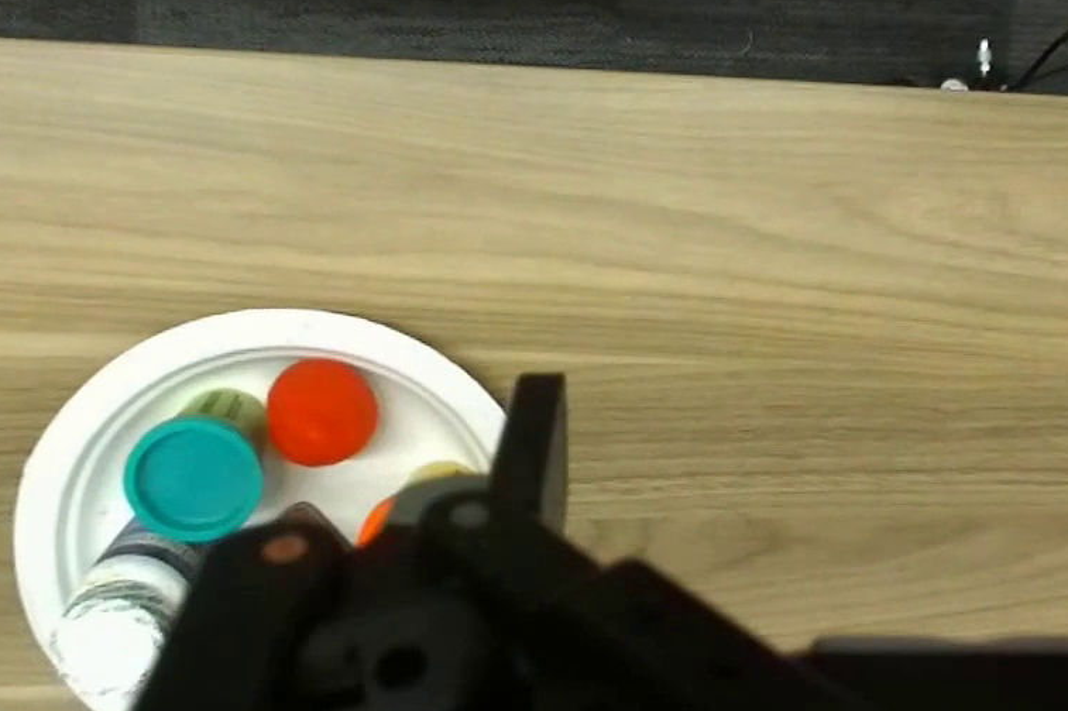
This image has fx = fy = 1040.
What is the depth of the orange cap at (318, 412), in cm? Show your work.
Actual span ≈ 4.5 cm
Edge pixels: (267, 412), (377, 412)
Span in pixels = 377 - 267 = 110 px
Distance = focal length * actual span / span in pixels = 1040 * 4.5 / 110 = 42.5 cm
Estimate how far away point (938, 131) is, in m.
0.472
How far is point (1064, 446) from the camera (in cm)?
51.4
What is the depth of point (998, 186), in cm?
48.1
